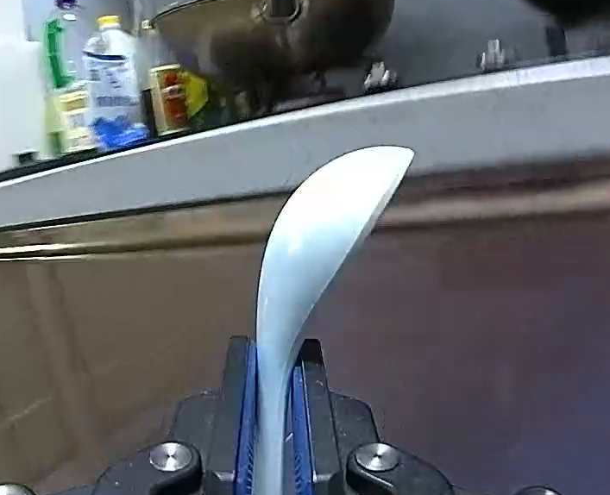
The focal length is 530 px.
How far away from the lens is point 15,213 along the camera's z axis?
47.2 cm

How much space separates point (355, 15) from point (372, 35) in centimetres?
4.5

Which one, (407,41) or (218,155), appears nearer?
(218,155)

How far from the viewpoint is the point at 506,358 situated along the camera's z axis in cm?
30.3

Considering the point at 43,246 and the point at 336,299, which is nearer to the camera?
the point at 336,299

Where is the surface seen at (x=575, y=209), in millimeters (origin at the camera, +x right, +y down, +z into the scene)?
(146, -19, 261)

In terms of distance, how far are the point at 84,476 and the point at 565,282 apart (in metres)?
0.577

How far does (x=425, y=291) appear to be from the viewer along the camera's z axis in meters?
0.314

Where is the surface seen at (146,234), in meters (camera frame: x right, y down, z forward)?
(-0.123, -0.010, 0.401)

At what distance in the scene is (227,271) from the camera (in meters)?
0.376

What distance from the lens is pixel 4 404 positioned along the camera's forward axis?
0.630 meters

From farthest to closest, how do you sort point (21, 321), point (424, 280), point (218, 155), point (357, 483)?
1. point (21, 321)
2. point (218, 155)
3. point (424, 280)
4. point (357, 483)

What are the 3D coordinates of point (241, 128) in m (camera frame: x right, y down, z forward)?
(-0.040, -0.076, 0.330)

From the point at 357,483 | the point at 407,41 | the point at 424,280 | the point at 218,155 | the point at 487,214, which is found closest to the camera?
the point at 357,483

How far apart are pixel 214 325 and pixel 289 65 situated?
0.349 meters

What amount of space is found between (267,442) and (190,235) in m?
0.288

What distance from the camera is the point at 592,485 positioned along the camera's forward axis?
29.7 cm

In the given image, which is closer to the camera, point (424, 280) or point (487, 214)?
point (487, 214)

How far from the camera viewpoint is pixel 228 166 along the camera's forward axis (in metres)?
0.342

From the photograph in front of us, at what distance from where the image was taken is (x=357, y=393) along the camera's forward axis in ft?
1.174

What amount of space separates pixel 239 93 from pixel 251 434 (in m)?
0.632

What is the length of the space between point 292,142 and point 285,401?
0.225m

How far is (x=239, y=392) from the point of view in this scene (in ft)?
0.320
